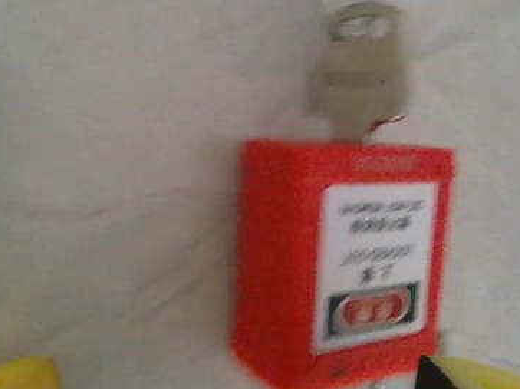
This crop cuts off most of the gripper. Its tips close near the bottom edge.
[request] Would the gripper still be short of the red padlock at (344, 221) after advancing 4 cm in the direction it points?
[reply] no
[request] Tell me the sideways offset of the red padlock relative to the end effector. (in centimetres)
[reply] 1.9 cm right
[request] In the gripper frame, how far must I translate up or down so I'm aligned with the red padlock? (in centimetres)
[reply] 2.1 cm up
